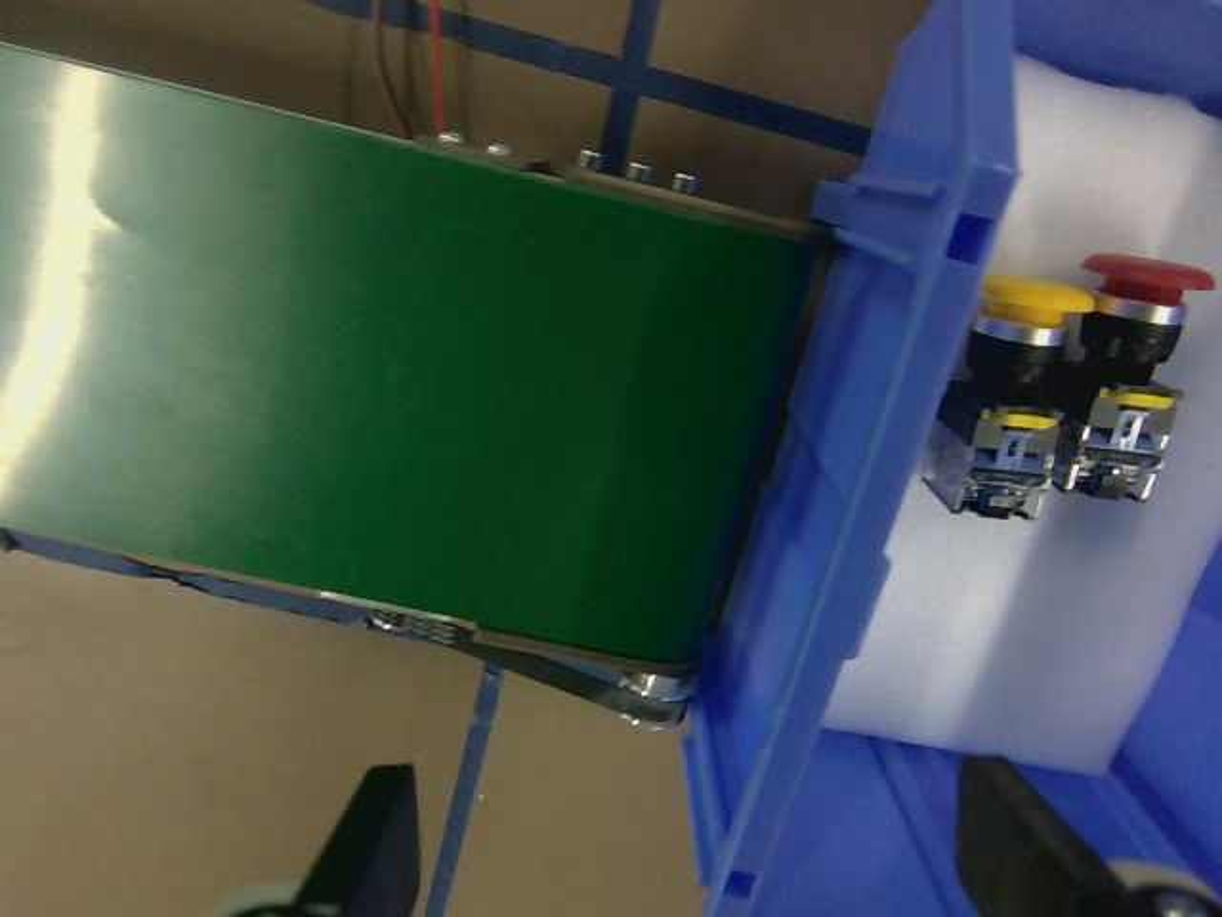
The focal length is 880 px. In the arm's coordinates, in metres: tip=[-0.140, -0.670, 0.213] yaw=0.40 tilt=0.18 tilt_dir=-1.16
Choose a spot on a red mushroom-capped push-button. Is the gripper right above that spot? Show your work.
Red mushroom-capped push-button: at (1127, 383)
Going straight down, the gripper lands at: (651, 527)
Offset right in the picture: about 0.162 m
Offset up in the picture: about 0.041 m
Picture right, in the arm's axes = (cos(yaw), sin(yaw)) = (cos(0.40), sin(0.40)) = (0.921, 0.389)
Picture up, in the arm's axes = (-sin(yaw), cos(yaw)) = (-0.389, 0.921)
Move = offset right * picture right + offset up * picture up = 0.162 * (0.921, 0.389) + 0.041 * (-0.389, 0.921) = (0.133, 0.101) m
New position = tip + move = (-0.140, -0.670) + (0.133, 0.101) = (-0.007, -0.569) m
Distance to move = sqrt(0.133^2 + 0.101^2) = 0.167 m
Lined up (within 0.02 m)? 0.167 >= 0.02, so no
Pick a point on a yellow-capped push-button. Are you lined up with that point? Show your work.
Yellow-capped push-button: at (1009, 383)
Going straight down, the gripper lands at: (651, 527)
Offset right in the picture: about 0.122 m
Offset up in the picture: about 0.042 m
Picture right, in the arm's axes = (cos(yaw), sin(yaw)) = (cos(0.40), sin(0.40)) = (0.921, 0.389)
Picture up, in the arm's axes = (-sin(yaw), cos(yaw)) = (-0.389, 0.921)
Move = offset right * picture right + offset up * picture up = 0.122 * (0.921, 0.389) + 0.042 * (-0.389, 0.921) = (0.096, 0.086) m
New position = tip + move = (-0.140, -0.670) + (0.096, 0.086) = (-0.044, -0.584) m
Distance to move = sqrt(0.096^2 + 0.086^2) = 0.129 m
Lined up (within 0.02 m)? 0.129 >= 0.02, so no
